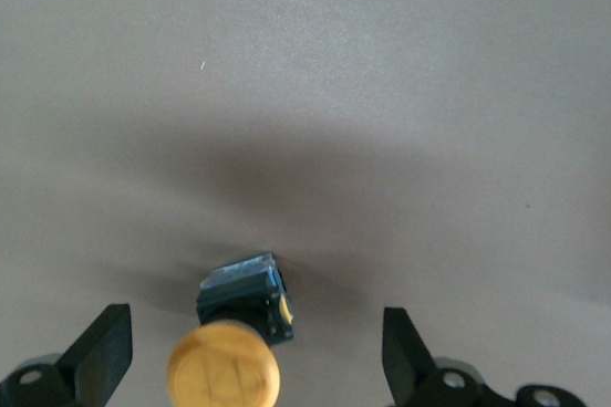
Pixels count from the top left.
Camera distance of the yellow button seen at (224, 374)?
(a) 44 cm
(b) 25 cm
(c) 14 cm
c
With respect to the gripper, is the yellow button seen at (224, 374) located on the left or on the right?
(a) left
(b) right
a
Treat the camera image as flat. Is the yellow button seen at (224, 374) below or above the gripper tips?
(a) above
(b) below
b
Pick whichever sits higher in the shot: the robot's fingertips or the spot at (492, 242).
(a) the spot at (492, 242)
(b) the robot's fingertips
a
